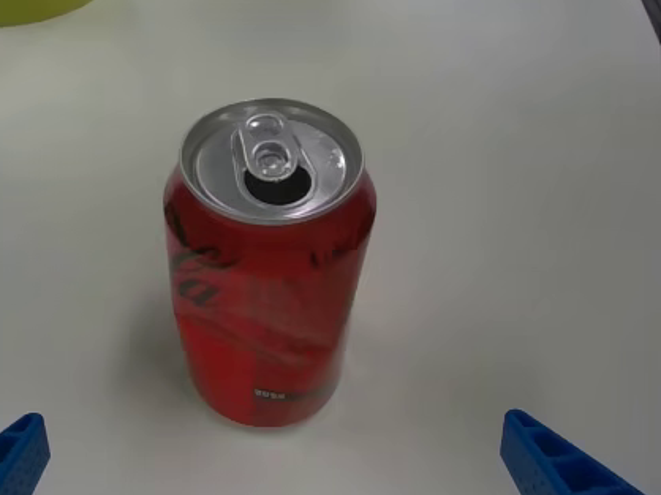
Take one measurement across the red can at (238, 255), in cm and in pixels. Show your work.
True size ≈ 6.0 cm
Endpoints: (169, 240), (355, 281)
Size in the image = √((355 - 169)² + (281 - 240)²) = 190 px
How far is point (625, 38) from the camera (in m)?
0.480
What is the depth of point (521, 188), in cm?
36.5
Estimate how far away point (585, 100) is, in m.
0.425
